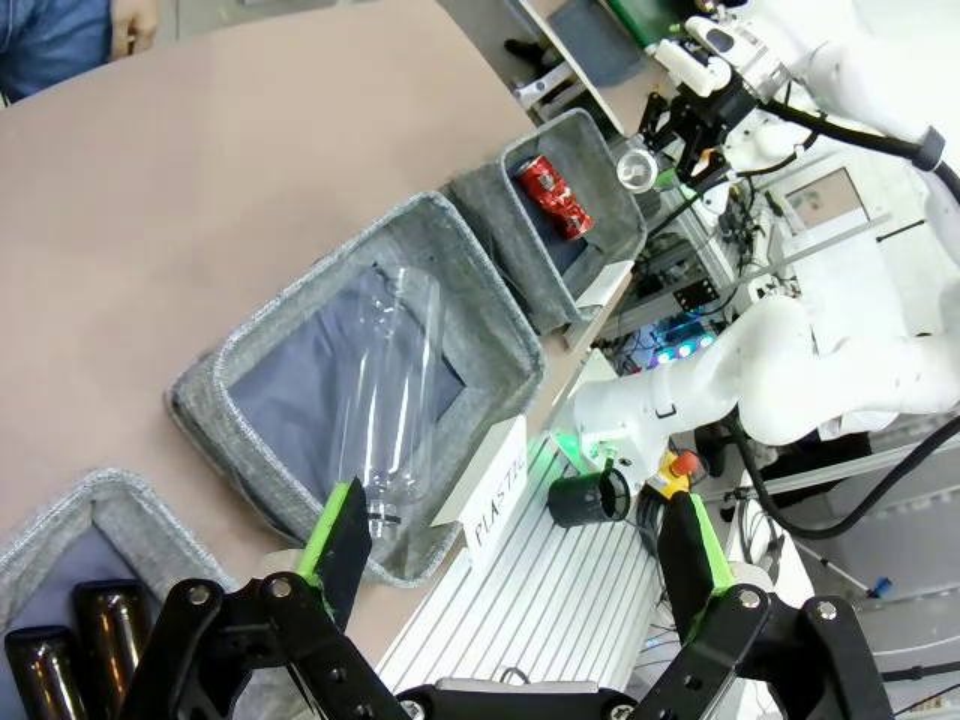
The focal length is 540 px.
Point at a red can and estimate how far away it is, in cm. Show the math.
Pixel: (537, 176)
Opposite edges: (526, 162), (584, 233)
Size in pixels = √((584 - 526)² + (233 - 162)²) = 92 px
Physical size ≈ 13.2 cm
Distance = focal length · physical size / size in pixels = 540 · 13.2 / 92 = 77.5 cm
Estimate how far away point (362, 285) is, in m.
0.517
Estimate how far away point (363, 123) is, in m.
0.591
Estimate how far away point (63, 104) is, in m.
0.350
